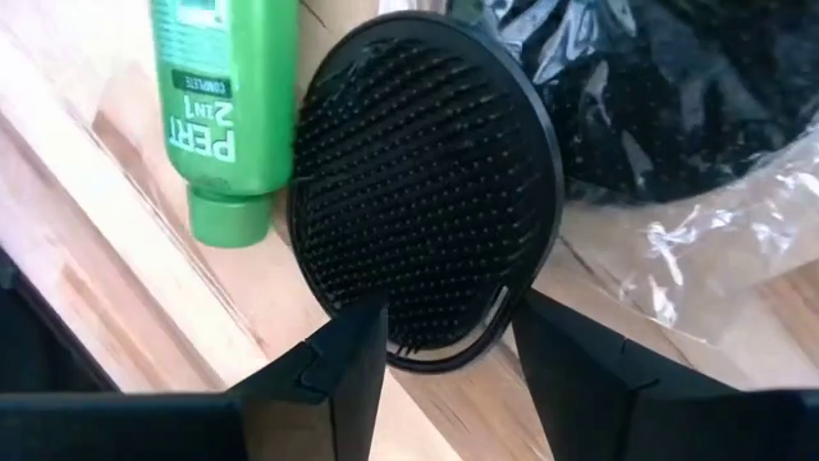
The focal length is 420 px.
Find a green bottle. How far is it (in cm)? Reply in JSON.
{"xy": [230, 103], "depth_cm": 9.2}
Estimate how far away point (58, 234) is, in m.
0.211
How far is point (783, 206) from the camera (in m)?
0.073
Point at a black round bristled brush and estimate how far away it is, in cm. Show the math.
Pixel: (422, 194)
Edges: (300, 118), (543, 262)
Size in the image = sqrt((543 - 300)**2 + (262 - 118)**2) = 282 px
True size ~ 6.7 cm
Depth = focal length * true size / size in the image = 420 * 6.7 / 282 = 10.0 cm
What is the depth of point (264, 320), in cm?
15.6
